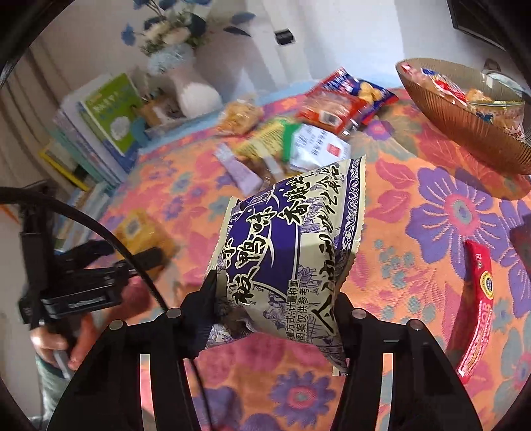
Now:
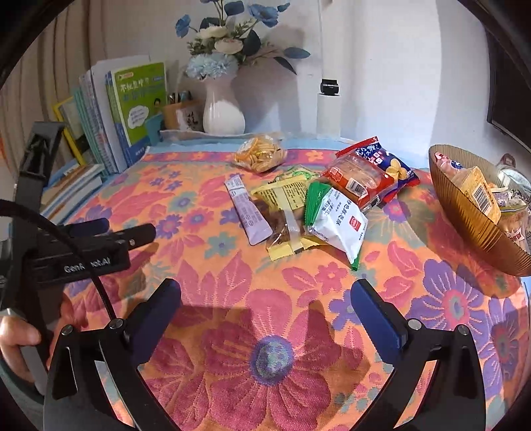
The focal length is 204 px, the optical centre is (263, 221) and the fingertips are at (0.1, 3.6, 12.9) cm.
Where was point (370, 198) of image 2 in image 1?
[345, 124]
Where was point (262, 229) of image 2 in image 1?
[251, 181]
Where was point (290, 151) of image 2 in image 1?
[265, 106]
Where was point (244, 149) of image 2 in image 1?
[222, 119]
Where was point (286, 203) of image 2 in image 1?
[265, 151]
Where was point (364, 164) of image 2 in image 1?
[333, 95]
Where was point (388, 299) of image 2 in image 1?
[384, 214]
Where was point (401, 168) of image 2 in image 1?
[373, 90]
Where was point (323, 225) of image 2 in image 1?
[300, 159]
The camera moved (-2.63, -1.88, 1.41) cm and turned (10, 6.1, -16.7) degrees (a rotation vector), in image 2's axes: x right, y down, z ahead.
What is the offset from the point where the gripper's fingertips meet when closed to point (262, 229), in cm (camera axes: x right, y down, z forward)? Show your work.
Match in image 1: (251, 181)
Lens distortion: small
Corrected for the turn = (251, 181) rotated by (-10, -6.1, 16.7) degrees = (237, 212)
Disparity in x = 237 - 262 = -25 px
Pixels from centre = 237 - 263 = -26 px
Depth = (focal length × move right - pixels from centre × move ahead) / disparity = (204 × (-2.63) - (-26) × 1.41) / (-25) = (-536.52 - (-36.66)) / (-25) = -499.86 / (-25) = 20.0 cm
Right of the camera = (x - centre x) × depth / focal length = (262 - 263) × 20.0 / 204 = -0.1 cm
Down from the camera = (y - centre y) × depth / focal length = (229 - 221) × 20.0 / 204 = 0.8 cm
From the fingertips = (right, down, depth) - fingertips = (-0.1, 0.8, 20.0) - (0.1, 3.6, 12.9) = (-0.2, -2.8, 7.1) cm
Between the fingers? no
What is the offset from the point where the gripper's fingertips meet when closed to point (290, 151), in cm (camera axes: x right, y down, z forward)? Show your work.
Match in image 1: (265, 106)
Lens distortion: too large to triangulate
Estimated depth ≈ 33.0 cm
Right of the camera ≈ 4.5 cm
Down from the camera ≈ -12.0 cm
From the fingertips = (right, down, depth) - fingertips = (4.5, -12.0, 33.0) - (0.1, 3.6, 12.9) = (4.4, -15.6, 20.1) cm
Between the fingers? no
